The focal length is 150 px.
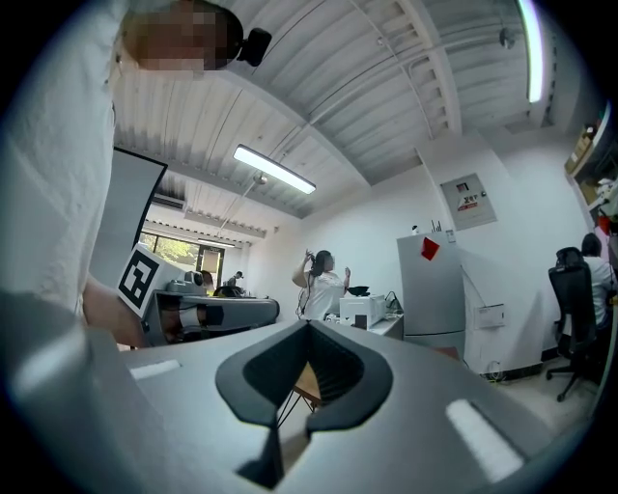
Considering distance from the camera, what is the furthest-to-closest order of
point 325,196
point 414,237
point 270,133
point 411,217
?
point 325,196, point 411,217, point 270,133, point 414,237

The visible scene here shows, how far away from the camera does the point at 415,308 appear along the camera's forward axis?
3.234 feet

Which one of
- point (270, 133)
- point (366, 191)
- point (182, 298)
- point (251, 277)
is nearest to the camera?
point (182, 298)

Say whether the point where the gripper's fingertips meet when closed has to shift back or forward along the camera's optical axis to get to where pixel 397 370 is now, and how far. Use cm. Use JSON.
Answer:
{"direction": "back", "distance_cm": 5.3}

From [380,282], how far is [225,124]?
9.464 feet

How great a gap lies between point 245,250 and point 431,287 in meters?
5.35

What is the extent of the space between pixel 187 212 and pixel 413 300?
471.3 centimetres

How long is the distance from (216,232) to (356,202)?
4439 mm

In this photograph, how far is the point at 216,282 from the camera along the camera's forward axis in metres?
4.68

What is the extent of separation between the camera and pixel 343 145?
5.761 ft

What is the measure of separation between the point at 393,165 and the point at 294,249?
102.36 inches

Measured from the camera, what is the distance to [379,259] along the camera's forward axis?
195.0cm

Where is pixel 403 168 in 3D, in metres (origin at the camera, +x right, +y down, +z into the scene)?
(1.438, -1.220, 1.891)

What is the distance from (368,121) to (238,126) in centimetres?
159.7

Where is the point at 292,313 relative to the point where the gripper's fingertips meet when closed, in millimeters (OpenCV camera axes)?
(-395, 1383, 2856)

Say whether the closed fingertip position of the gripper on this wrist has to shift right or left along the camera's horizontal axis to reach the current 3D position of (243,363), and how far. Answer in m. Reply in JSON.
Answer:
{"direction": "left", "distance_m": 0.025}

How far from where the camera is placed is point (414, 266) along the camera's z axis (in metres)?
1.07

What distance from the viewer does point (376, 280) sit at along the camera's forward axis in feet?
6.30

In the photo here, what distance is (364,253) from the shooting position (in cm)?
213.2

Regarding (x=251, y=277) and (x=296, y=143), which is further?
(x=251, y=277)

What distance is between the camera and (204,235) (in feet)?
14.57

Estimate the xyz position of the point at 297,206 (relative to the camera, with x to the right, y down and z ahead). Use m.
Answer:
(-0.290, -0.891, 3.203)

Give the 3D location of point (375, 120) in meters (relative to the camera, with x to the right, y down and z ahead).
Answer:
(0.779, -1.535, 1.352)

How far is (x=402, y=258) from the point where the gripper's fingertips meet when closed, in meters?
1.31

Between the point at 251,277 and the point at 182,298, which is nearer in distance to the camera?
the point at 182,298

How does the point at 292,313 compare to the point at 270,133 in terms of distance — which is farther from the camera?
the point at 292,313

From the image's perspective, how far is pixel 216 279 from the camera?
15.467ft
